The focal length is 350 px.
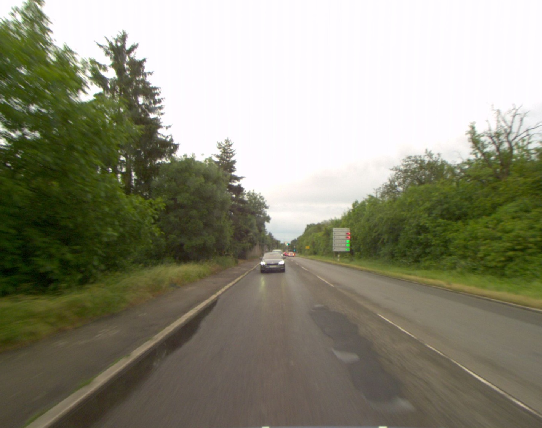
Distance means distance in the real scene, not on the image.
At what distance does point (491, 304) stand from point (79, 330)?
11.1 metres

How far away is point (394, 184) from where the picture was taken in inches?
1381

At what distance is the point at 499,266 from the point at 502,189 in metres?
6.57

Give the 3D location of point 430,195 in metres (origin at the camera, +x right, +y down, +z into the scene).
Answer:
(11.70, -1.22, 26.06)

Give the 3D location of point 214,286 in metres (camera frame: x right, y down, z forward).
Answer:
(-2.57, 3.29, 15.28)

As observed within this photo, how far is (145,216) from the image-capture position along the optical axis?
11.1 m

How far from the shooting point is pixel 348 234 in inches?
1996

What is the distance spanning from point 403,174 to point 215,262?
19703 mm

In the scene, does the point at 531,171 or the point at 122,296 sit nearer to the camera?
the point at 122,296

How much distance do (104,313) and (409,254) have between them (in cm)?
2572

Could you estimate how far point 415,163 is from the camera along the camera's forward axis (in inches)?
1334

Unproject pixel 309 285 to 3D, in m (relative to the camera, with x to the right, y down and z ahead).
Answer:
(1.66, 3.14, 15.03)

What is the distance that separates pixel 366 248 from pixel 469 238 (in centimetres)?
2192

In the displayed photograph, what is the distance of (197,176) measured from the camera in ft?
73.0

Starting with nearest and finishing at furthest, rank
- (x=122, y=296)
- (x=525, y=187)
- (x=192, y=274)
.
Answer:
(x=122, y=296) → (x=192, y=274) → (x=525, y=187)

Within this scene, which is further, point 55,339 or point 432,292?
point 432,292

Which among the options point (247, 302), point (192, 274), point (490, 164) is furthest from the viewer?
point (490, 164)

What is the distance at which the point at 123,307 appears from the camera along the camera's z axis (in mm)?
8939

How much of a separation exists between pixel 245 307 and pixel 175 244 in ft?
41.0

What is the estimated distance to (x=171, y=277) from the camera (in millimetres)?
14192

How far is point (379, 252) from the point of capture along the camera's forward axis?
39565mm

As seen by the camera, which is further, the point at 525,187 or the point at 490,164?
the point at 490,164

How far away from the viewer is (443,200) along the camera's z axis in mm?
23330
